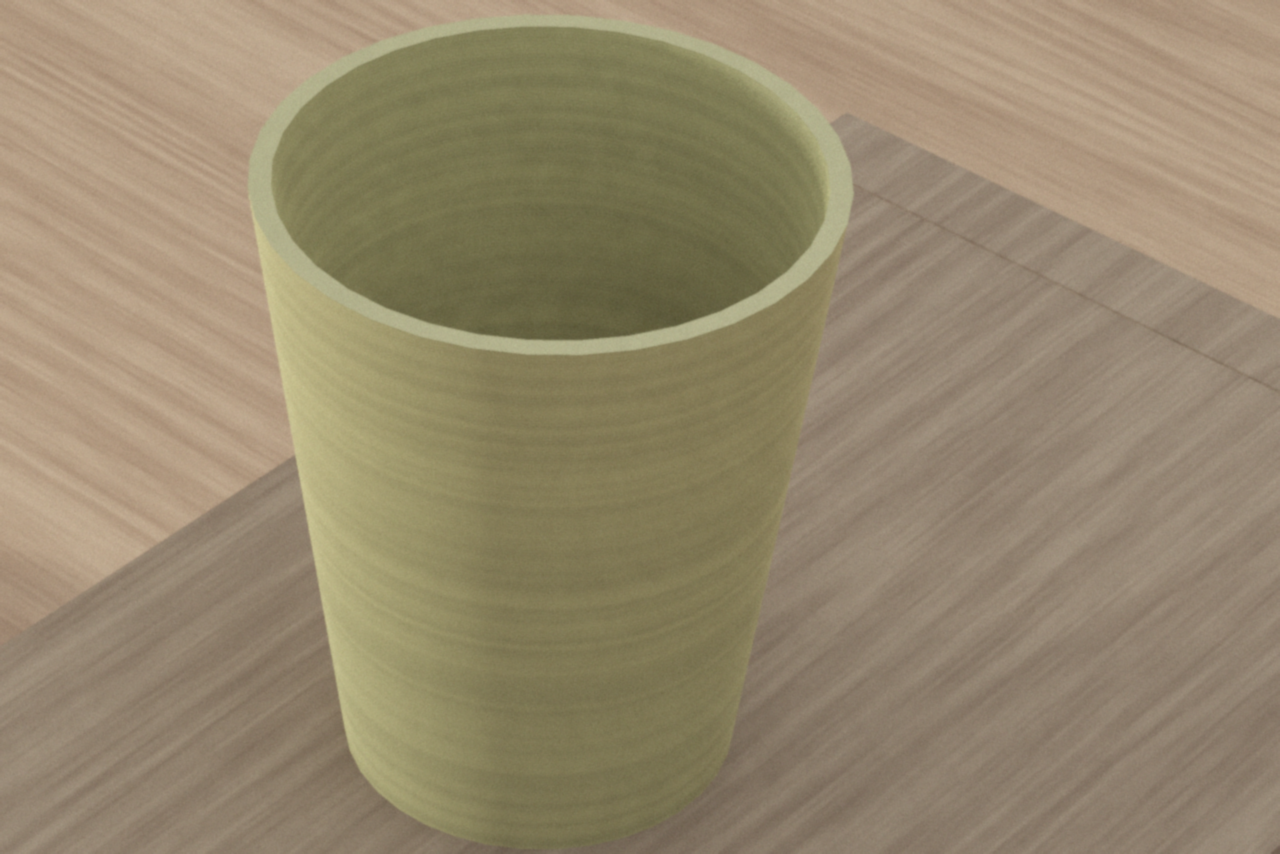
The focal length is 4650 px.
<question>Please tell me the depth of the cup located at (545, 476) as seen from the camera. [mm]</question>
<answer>About 591 mm</answer>
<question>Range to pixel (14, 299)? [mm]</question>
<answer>About 1628 mm</answer>
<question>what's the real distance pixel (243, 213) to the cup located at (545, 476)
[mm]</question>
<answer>About 1094 mm</answer>
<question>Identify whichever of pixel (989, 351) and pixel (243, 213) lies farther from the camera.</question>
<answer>Pixel (243, 213)</answer>
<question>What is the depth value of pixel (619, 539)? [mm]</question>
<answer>About 601 mm</answer>
